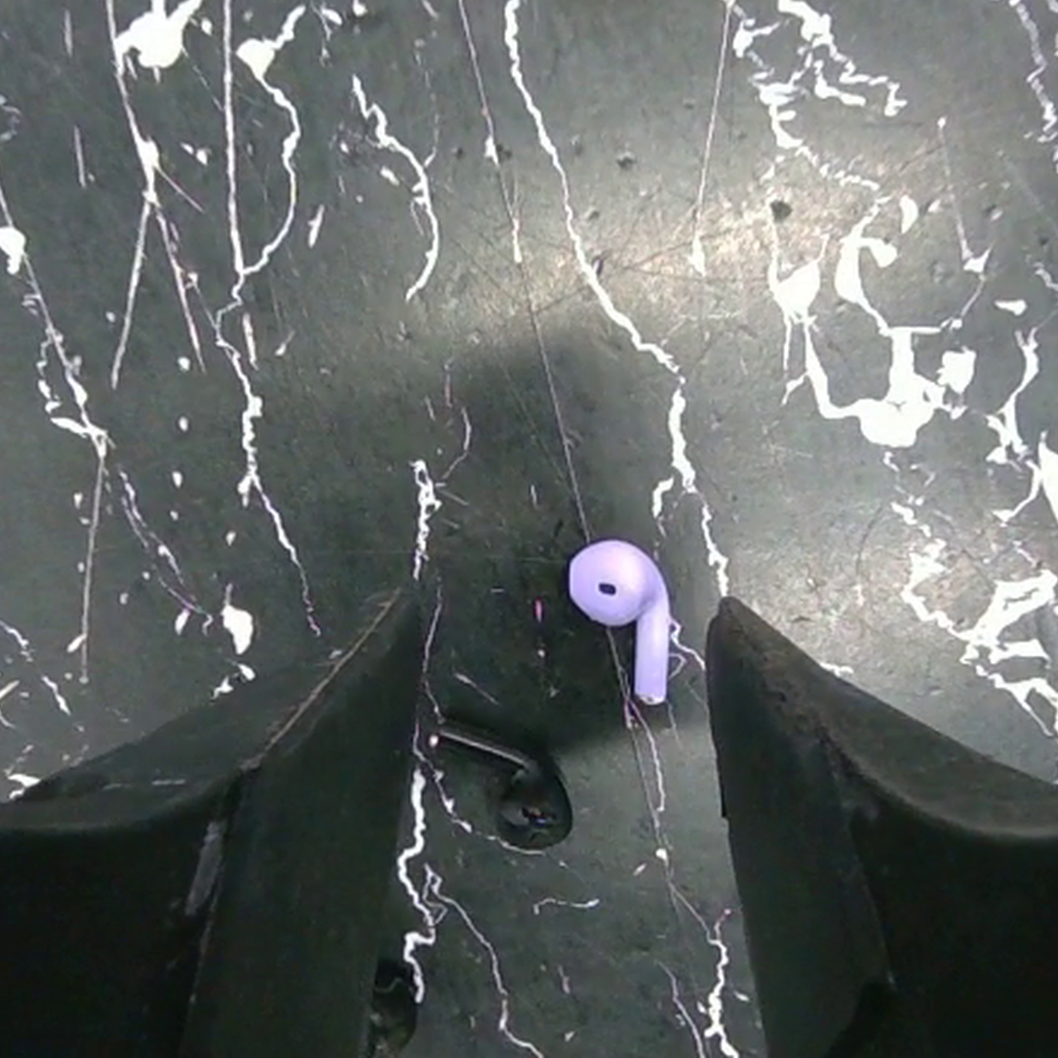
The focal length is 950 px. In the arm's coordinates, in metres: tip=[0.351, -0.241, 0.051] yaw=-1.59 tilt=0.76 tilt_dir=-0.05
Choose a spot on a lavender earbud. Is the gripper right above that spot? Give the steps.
Lavender earbud: pixel (614, 578)
Going straight down, the gripper lands at: (558, 566)
Gap right in the image ~ 0.010 m
Gap up in the image ~ 0.000 m
Image right, in the arm's axes = (cos(yaw), sin(yaw)) = (cos(-1.59), sin(-1.59)) = (-0.019, -1.000)
Image up, in the arm's axes = (-sin(yaw), cos(yaw)) = (1.000, -0.019)
Move = gap right * image right + gap up * image up = 0.010 * (-0.019, -1.000) + 0.000 * (1.000, -0.019) = (0.000, -0.010) m
Target = tip + move = (0.351, -0.241) + (0.000, -0.010) = (0.351, -0.251) m
Length of the move = sqrt(0.000**2 + (-0.010)**2) = 0.010 m
Lined up (within 0.02 m)? 0.010 < 0.02, so yes
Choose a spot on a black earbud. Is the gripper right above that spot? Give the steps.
Black earbud: pixel (532, 806)
Going straight down, the gripper lands at: (558, 566)
Gap right in the image ~ -0.004 m
Gap up in the image ~ -0.044 m
Image right, in the arm's axes = (cos(yaw), sin(yaw)) = (cos(-1.59), sin(-1.59)) = (-0.019, -1.000)
Image up, in the arm's axes = (-sin(yaw), cos(yaw)) = (1.000, -0.019)
Move = gap right * image right + gap up * image up = -0.004 * (-0.019, -1.000) + (-0.044) * (1.000, -0.019) = (-0.044, 0.005) m
Target = tip + move = (0.351, -0.241) + (-0.044, 0.005) = (0.307, -0.236) m
Length of the move = sqrt((-0.044)**2 + 0.005**2) = 0.044 m
Lined up (within 0.02 m)? 0.044 >= 0.02, so no
